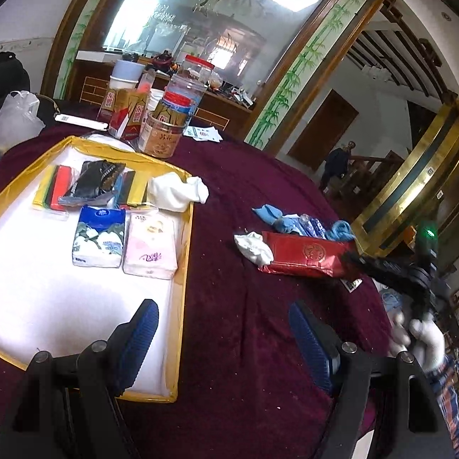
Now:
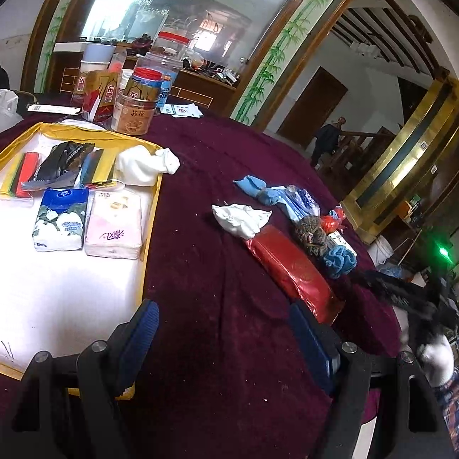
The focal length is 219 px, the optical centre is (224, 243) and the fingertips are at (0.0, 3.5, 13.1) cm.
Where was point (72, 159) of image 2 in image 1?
[105, 178]
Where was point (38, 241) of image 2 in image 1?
[78, 256]
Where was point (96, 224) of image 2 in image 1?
[135, 245]
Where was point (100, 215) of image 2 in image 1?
[138, 237]
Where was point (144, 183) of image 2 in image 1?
[176, 209]
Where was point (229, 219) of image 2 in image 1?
[251, 248]
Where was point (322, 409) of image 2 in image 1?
[326, 417]
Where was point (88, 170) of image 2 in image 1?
[122, 191]
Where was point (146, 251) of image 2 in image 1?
[184, 276]
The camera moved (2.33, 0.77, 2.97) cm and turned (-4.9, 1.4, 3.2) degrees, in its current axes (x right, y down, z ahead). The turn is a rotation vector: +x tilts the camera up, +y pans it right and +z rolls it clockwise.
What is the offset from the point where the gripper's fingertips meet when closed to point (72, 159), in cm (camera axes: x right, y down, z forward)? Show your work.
Match in image 1: (105, 178)
Lens distortion: too large to triangulate
Depth: about 20.6 cm
Right of the camera: about -18.6 cm
Down from the camera: about -10.3 cm
Offset = (right, down, depth) - fingertips = (-18.6, -10.3, 20.6) - (0.0, 3.5, 13.1) = (-18.6, -13.8, 7.5) cm
Between the fingers? no
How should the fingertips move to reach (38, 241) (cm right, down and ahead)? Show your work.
Match in image 1: (78, 256)
Lens distortion: too large to triangulate
Depth: about 14.6 cm
Right of the camera: about -16.9 cm
Down from the camera: about -0.2 cm
Offset = (right, down, depth) - fingertips = (-16.9, -0.2, 14.6) - (0.0, 3.5, 13.1) = (-16.9, -3.7, 1.5) cm
Between the fingers? no
